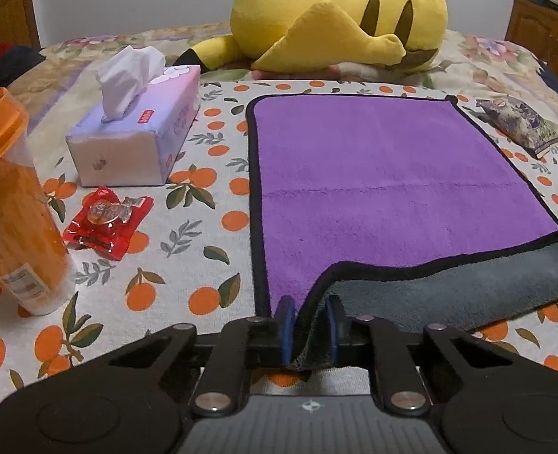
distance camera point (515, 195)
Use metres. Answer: 0.27 metres
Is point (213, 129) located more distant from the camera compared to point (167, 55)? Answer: no
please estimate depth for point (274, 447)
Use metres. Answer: 0.05 metres
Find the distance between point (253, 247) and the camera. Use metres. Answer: 0.23 metres
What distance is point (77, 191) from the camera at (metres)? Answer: 0.27 metres
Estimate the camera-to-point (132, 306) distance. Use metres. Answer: 0.20 metres
